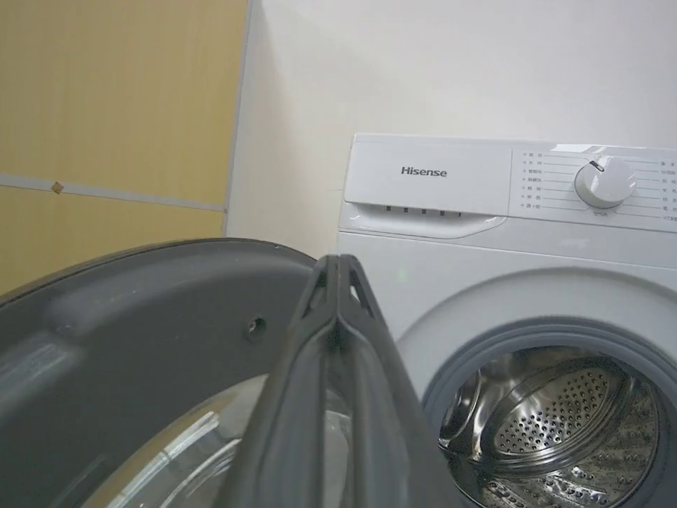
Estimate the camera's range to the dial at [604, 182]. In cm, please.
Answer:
36.9 centimetres.
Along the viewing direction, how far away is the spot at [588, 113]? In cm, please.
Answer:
83.3 centimetres, roughly.
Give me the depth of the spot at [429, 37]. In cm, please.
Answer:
Its depth is about 91.9 centimetres.
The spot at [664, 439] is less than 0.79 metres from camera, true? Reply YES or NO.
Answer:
YES.
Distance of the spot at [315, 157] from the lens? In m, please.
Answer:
Depth: 1.016 metres.
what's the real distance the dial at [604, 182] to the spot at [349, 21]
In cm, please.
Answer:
~89.0 centimetres
